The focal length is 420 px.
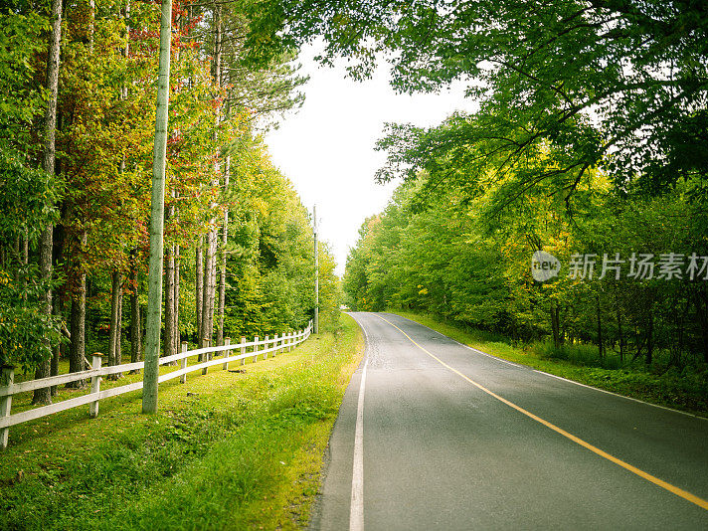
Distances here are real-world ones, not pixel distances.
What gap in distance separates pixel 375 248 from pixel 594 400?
58788 mm

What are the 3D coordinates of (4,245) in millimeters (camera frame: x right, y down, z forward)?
(-5543, -321, 6735)

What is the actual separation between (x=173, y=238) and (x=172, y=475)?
7366 mm

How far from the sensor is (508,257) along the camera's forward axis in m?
24.4

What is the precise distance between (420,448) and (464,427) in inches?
61.4

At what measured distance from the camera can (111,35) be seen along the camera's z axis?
1020 cm

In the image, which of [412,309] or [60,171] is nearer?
[60,171]

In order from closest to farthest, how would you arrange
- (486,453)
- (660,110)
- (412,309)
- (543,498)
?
(543,498) → (486,453) → (660,110) → (412,309)

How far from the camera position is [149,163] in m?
11.4

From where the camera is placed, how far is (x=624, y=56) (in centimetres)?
813

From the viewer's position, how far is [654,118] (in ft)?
25.9

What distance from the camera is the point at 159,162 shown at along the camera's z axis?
873 centimetres

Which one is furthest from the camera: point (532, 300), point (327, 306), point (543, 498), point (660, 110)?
point (327, 306)

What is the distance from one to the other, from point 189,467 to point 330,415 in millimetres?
3161

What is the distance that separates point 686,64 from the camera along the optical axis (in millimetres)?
8126

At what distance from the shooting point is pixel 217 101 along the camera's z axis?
1289cm

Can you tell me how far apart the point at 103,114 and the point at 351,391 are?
930 centimetres

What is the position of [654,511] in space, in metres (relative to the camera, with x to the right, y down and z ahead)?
(2.99, 2.45, 4.23)

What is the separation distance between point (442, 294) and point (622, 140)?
32825 millimetres

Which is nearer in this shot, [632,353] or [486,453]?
[486,453]

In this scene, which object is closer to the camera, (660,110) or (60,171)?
(660,110)

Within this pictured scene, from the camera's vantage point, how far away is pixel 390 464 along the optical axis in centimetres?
569

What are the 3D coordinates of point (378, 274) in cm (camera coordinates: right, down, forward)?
(374, 147, 6500)
